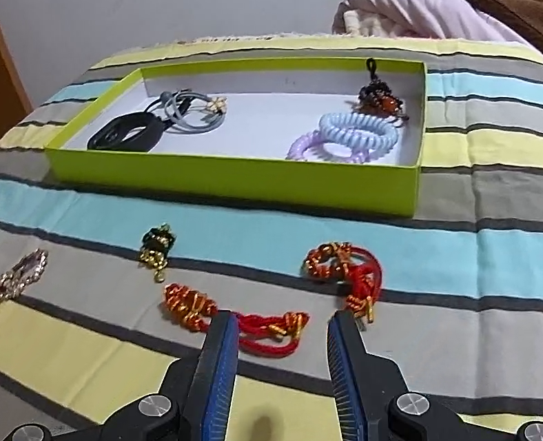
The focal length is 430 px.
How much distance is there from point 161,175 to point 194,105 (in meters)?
0.128

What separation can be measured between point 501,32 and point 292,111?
0.378 metres

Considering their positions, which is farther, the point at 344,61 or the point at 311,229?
the point at 344,61

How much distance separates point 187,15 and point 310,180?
1.227m

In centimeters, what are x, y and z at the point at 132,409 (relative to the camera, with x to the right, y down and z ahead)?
(-2.8, 3.8, 7.5)

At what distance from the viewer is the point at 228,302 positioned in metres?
0.206

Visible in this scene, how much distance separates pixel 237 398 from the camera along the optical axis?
16.7cm

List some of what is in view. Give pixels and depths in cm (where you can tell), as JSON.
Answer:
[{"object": "striped cloth", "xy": [524, 252], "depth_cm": 19.1}, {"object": "red knotted cord", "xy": [260, 324]}]

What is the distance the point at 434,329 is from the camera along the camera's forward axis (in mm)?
175

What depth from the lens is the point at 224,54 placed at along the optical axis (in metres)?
0.465

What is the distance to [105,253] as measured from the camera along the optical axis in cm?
24.7

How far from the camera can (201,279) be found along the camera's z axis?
22.0 centimetres

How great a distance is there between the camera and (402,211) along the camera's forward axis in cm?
22.7

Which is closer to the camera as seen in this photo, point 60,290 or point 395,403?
point 395,403

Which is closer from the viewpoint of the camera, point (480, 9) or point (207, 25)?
point (480, 9)

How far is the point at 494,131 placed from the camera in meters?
0.269

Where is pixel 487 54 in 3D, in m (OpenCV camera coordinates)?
(0.223, -0.173, 0.375)

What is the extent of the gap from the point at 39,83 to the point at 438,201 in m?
1.454
